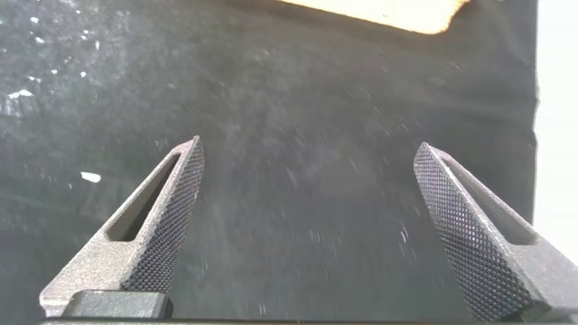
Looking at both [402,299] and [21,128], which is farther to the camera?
[21,128]

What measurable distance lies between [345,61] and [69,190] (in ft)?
1.15

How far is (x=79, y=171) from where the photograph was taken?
12.84 inches

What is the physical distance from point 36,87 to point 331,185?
1.203 ft

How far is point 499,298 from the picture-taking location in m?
0.08

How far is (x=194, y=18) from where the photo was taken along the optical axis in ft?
1.20

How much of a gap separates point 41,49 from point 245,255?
35.1 cm

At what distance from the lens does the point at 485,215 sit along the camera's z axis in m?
0.09

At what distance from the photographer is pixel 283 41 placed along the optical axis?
363 millimetres

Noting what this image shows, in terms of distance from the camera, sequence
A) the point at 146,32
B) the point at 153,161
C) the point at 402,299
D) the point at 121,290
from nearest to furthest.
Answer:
the point at 121,290, the point at 402,299, the point at 153,161, the point at 146,32

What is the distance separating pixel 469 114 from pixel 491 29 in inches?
4.75

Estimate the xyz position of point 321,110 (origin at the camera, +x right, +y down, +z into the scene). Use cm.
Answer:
(4.0, -6.5, 34.8)

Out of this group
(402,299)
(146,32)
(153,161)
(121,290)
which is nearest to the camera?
(121,290)

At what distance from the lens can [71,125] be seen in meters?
0.34

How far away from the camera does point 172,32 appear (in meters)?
0.36

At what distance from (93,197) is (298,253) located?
234mm

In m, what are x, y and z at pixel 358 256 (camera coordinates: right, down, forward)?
(0.076, 0.098, 0.315)

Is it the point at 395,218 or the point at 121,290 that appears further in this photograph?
the point at 395,218

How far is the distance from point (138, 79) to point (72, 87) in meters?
0.08

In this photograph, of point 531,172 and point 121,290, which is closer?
point 121,290

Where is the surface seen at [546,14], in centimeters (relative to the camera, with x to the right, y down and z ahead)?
(33.2, -19.2, 37.1)

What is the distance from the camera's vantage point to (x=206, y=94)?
348 millimetres

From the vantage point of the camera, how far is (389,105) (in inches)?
13.79
